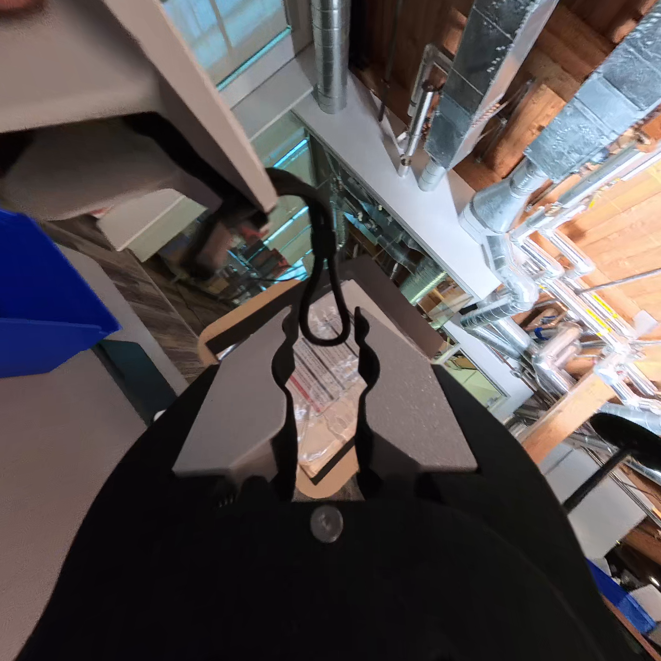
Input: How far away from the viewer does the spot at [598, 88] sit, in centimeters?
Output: Roughly 135.8 cm from the viewpoint.
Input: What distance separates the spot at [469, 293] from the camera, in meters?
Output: The camera is 2.832 m from the spot at [469, 293].
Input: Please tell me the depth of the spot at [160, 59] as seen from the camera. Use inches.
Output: I'd estimate 2.6 in.
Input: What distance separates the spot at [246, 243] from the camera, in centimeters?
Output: I'd say 409.2 cm.
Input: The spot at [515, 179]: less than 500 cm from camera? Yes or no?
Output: Yes
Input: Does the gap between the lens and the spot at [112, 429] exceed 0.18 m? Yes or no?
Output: Yes
